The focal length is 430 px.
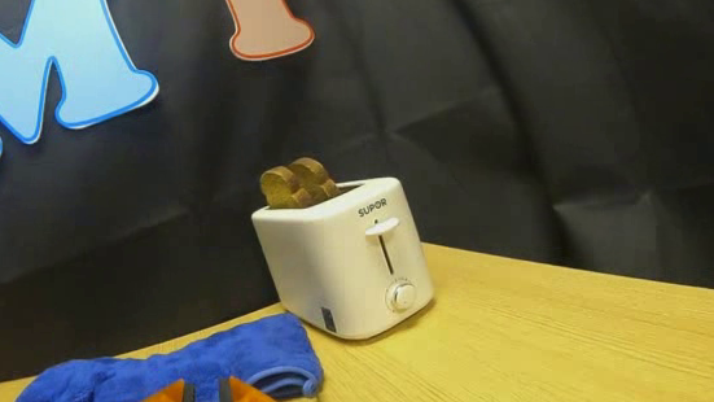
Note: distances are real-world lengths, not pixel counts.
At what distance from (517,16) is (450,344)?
51.5cm

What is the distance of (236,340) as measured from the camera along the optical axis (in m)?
0.394

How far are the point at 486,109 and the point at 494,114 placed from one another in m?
0.015

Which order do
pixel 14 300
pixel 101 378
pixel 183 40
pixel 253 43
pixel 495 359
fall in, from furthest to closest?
pixel 253 43 > pixel 183 40 > pixel 14 300 > pixel 101 378 > pixel 495 359

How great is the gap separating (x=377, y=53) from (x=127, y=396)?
678 mm

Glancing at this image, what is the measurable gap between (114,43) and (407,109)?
0.479 m

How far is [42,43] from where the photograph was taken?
1.415ft

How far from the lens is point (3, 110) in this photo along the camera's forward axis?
1.307 ft

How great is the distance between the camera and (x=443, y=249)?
619 millimetres

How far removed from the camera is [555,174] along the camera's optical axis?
589mm

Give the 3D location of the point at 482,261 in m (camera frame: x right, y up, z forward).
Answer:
(0.167, -0.084, 0.519)

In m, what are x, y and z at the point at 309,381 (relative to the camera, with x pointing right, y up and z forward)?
(-0.027, -0.155, 0.290)

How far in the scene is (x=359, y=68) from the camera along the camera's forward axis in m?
0.692

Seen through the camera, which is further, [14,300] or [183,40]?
[183,40]

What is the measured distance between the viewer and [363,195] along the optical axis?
0.389 m

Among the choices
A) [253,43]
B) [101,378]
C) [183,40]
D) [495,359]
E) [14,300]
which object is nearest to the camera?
[495,359]

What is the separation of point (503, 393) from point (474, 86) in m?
0.520

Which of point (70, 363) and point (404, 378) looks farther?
point (70, 363)

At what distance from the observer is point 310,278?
413mm

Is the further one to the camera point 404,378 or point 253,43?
point 253,43

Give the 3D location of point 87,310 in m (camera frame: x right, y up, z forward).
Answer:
(-0.353, -0.175, 0.457)

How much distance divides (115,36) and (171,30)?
0.281ft

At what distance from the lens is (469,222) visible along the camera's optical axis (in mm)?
685
